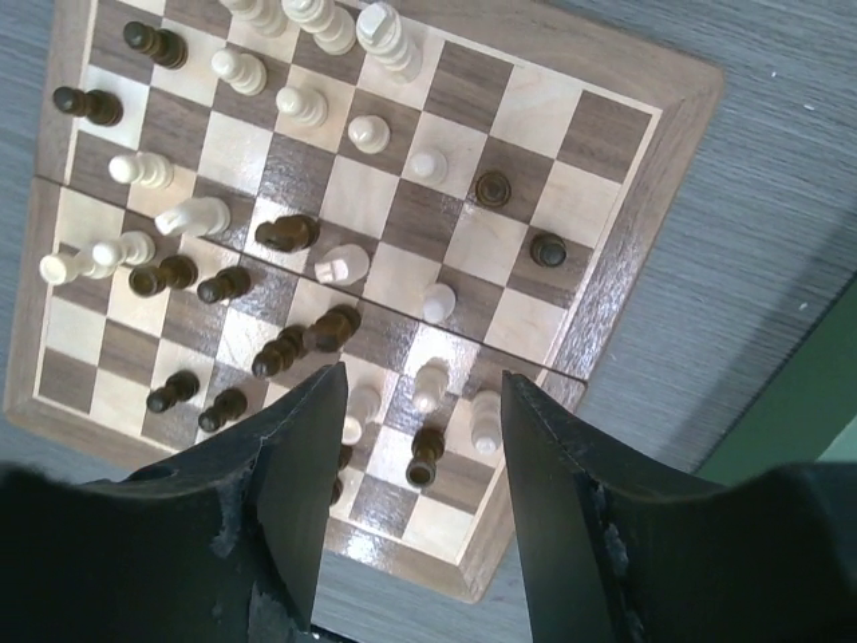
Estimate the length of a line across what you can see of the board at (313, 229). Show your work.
Physical size ≈ 28.1 cm
Opposite edges: (43, 126), (604, 340)
Apparent size = √((604 − 43)² + (340 − 126)²) = 600 px
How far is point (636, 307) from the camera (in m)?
0.259
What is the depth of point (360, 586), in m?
0.320
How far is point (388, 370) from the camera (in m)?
0.255
